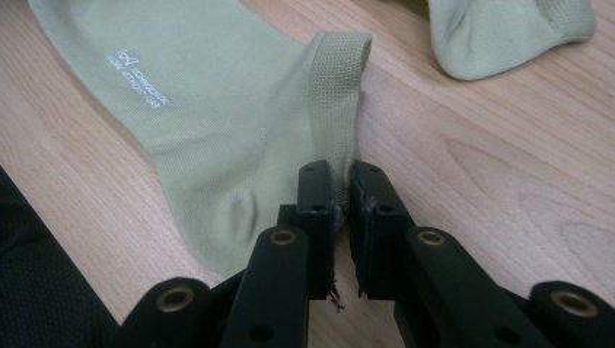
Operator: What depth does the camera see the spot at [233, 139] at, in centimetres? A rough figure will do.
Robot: Approx. 10cm
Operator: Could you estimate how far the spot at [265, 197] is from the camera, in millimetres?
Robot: Approx. 97mm
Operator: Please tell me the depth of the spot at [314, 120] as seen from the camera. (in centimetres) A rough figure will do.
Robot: Approx. 10cm
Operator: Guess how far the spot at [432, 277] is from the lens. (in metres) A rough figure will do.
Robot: Approx. 0.06m
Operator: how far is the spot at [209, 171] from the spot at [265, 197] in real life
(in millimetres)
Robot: Approx. 20mm
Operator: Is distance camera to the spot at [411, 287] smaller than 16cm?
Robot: Yep
